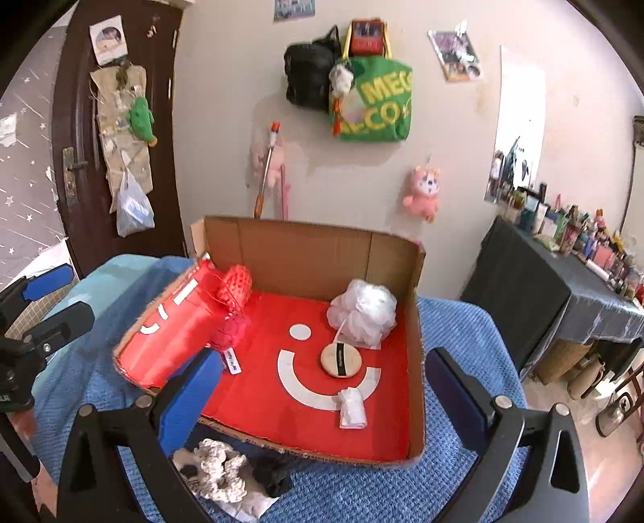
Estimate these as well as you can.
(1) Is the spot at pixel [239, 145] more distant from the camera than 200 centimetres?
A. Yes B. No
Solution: B
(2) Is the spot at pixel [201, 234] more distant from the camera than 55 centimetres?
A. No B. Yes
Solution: A
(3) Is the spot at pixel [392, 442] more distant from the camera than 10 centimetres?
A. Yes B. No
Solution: A
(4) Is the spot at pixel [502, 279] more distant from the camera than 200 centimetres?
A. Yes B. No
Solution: B
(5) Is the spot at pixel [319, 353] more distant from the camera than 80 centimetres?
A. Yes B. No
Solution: B
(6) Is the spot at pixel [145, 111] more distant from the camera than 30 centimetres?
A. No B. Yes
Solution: B
